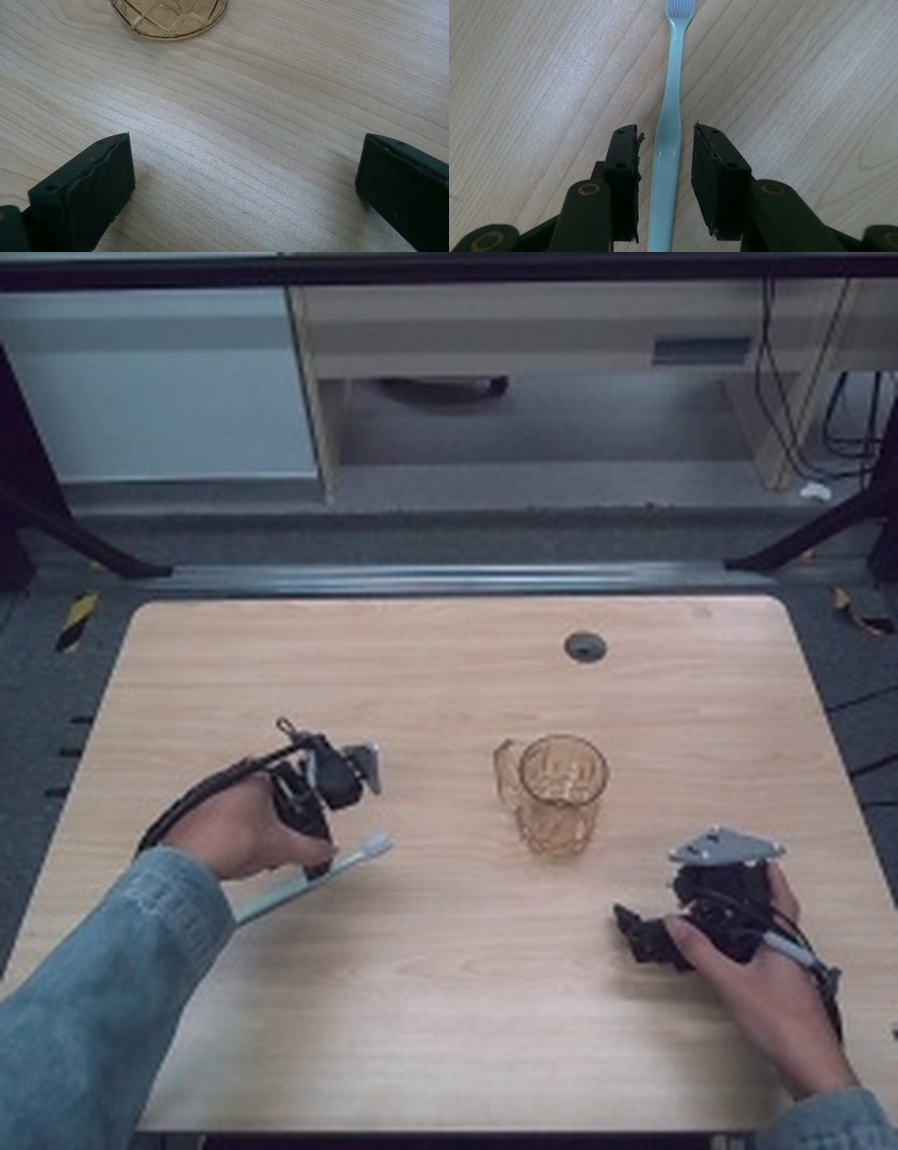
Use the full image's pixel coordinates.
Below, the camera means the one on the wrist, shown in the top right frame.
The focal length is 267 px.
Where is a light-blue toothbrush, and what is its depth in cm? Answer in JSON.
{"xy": [670, 102], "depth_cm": 12.3}
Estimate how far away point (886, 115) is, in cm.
12.2
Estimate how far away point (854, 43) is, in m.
0.11
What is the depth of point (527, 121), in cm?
13.2
